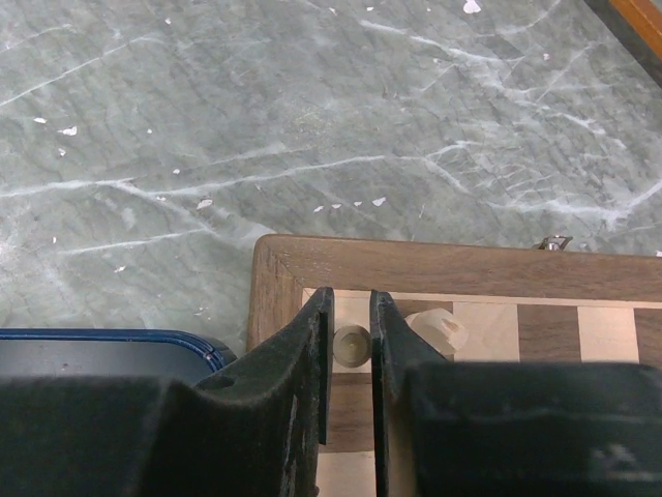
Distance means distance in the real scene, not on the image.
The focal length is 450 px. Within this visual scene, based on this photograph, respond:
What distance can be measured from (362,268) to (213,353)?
0.228ft

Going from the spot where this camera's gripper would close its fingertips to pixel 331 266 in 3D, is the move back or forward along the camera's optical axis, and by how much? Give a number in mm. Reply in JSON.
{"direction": "forward", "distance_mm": 39}

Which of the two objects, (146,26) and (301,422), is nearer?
(301,422)

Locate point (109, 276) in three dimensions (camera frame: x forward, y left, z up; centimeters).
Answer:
(20.1, 9.5, -1.2)

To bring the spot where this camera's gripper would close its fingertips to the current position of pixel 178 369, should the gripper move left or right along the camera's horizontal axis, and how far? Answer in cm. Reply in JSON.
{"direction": "left", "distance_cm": 6.9}

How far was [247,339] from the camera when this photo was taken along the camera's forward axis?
7.35 inches

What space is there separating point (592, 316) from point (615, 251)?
0.059 meters

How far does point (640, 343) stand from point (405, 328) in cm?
15.9

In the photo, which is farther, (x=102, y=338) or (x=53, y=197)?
(x=53, y=197)

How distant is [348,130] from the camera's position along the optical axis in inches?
9.00

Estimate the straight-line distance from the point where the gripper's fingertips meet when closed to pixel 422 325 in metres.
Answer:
0.031

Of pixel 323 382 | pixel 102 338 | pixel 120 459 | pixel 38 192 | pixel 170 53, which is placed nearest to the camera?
pixel 120 459

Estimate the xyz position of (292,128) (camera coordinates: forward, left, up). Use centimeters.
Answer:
(22.5, 1.9, 5.9)

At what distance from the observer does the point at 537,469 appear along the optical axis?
0.093 ft

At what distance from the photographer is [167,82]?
0.222 meters

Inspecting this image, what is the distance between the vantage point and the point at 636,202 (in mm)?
242

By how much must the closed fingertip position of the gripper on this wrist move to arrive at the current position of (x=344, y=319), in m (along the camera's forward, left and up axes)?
(0.035, 0.002, -0.011)

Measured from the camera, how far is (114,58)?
222mm

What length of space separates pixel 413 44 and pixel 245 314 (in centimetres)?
16.9

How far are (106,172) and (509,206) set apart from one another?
197mm

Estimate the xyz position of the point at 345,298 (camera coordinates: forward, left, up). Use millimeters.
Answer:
(186, -7, -21)

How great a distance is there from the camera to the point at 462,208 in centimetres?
22.8

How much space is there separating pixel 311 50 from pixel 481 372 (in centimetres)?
23.3

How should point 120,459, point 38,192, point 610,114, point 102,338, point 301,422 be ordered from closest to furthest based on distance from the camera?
1. point 120,459
2. point 301,422
3. point 102,338
4. point 38,192
5. point 610,114

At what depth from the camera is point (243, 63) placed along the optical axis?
0.229 meters

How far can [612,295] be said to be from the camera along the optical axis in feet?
0.660

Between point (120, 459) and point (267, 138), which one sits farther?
point (267, 138)
